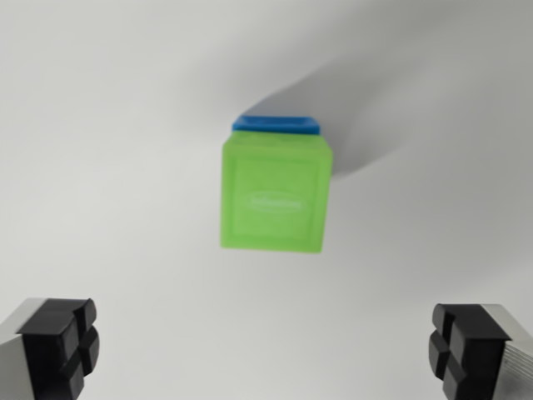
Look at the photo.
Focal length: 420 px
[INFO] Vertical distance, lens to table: 30.6 cm.
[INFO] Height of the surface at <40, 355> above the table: 23.0 cm.
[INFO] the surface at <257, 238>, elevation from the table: 10.4 cm.
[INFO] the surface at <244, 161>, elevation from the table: 10.4 cm.
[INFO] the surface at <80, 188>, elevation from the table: 0.0 cm.
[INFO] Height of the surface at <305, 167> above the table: 10.4 cm.
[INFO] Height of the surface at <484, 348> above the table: 22.9 cm.
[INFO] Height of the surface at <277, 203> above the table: 10.4 cm.
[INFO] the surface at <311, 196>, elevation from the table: 10.4 cm.
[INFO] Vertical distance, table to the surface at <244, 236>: 10.4 cm.
